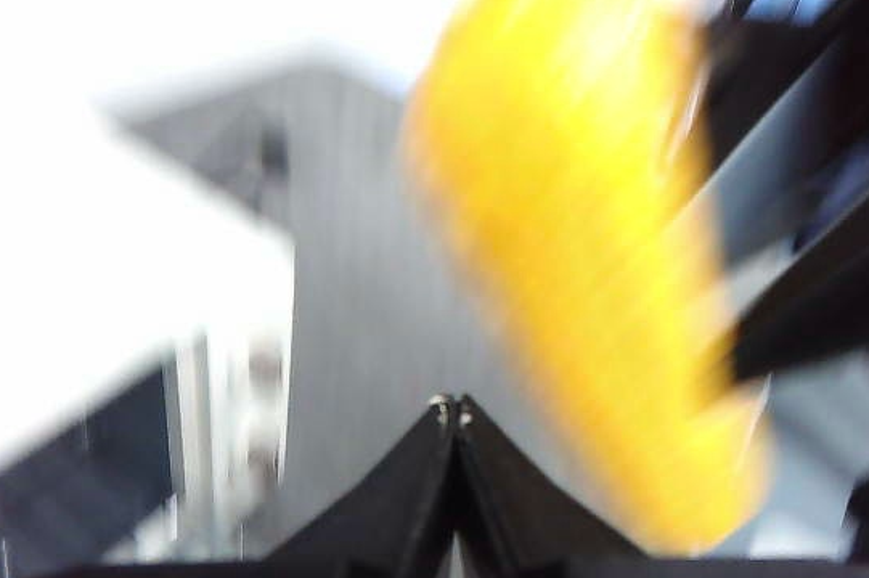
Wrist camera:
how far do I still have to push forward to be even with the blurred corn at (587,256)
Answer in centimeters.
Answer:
1.7
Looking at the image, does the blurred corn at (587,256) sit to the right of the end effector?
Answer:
yes
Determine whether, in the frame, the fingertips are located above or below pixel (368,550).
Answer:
above
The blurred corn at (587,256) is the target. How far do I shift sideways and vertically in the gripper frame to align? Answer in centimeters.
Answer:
2.2 right and 2.9 up
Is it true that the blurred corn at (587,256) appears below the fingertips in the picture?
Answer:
no
